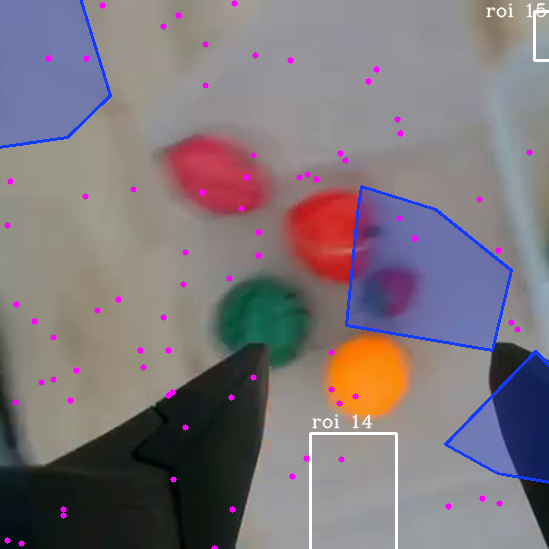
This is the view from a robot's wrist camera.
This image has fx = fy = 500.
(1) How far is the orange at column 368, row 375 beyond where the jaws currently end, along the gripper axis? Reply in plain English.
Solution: 17.2 cm.
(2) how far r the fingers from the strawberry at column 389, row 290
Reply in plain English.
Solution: I'd put it at 21.0 cm.
